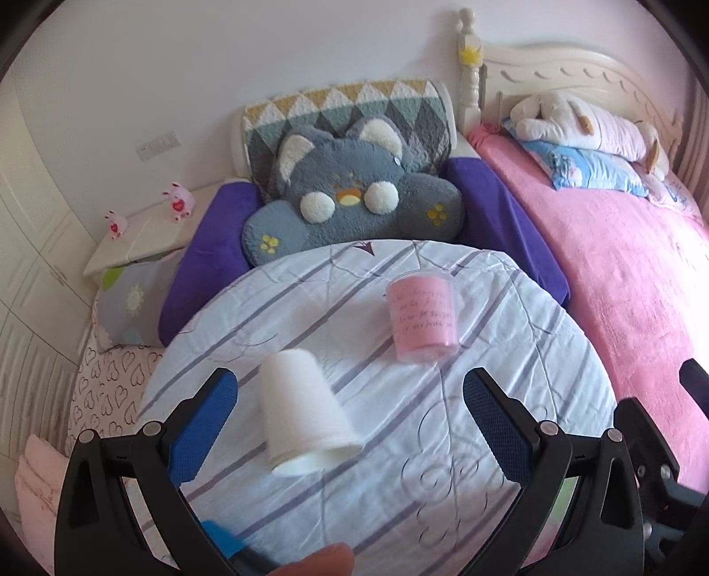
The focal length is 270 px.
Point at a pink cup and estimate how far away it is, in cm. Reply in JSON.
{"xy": [420, 319], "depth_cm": 21.8}
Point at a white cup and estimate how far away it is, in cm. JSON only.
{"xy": [305, 421], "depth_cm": 17.2}
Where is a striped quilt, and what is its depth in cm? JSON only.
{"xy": [443, 443], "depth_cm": 19.9}
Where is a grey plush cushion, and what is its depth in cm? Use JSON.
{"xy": [355, 204], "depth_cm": 73.8}
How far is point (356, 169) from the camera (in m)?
0.70
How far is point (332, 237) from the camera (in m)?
0.80
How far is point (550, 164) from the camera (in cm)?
62.1
